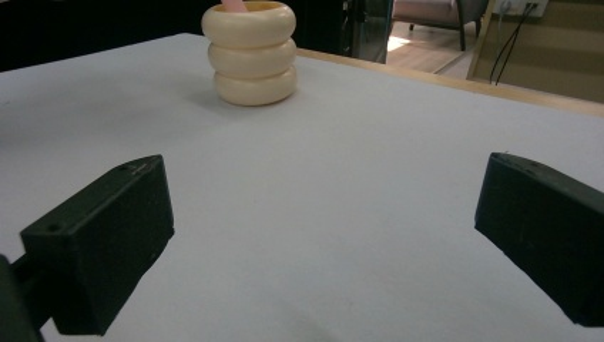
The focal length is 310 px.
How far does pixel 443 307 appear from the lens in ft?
0.51

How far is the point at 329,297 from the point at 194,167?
162 millimetres

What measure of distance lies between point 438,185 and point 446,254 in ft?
0.22

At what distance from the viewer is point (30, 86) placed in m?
0.43

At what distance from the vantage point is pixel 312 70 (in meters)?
0.46

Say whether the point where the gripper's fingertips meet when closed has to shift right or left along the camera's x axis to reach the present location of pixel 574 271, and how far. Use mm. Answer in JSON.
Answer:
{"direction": "right", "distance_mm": 49}

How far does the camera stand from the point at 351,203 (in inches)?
8.75

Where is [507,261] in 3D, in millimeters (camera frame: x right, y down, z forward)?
(119, 52, 177)

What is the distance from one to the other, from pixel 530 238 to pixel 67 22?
1019mm

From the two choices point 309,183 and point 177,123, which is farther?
point 177,123

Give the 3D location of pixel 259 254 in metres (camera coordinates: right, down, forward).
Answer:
(-0.025, 0.050, 0.186)

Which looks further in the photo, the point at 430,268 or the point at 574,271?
the point at 430,268

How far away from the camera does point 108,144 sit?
298mm

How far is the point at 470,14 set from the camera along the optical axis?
3052 mm

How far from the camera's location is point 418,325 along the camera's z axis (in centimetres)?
14.9

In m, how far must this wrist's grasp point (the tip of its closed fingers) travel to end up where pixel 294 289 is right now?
0.08

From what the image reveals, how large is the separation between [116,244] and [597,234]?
9.8cm

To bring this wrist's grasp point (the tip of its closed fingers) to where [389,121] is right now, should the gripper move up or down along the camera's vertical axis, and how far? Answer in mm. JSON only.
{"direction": "up", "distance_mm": 58}

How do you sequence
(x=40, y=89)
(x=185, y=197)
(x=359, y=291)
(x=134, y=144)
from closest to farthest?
1. (x=359, y=291)
2. (x=185, y=197)
3. (x=134, y=144)
4. (x=40, y=89)

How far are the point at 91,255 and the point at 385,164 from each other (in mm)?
230

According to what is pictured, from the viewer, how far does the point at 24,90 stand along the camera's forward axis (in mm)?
419

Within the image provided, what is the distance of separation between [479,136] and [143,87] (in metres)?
0.41

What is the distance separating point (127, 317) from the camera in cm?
15.6

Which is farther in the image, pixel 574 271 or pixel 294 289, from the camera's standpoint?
pixel 294 289

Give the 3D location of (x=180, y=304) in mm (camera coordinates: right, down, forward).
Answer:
(-63, 70, 161)

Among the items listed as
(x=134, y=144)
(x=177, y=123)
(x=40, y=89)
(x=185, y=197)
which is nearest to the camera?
(x=185, y=197)

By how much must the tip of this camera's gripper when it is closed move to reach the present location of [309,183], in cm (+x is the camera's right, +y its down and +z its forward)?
(-0.2, 0.3, 12.9)
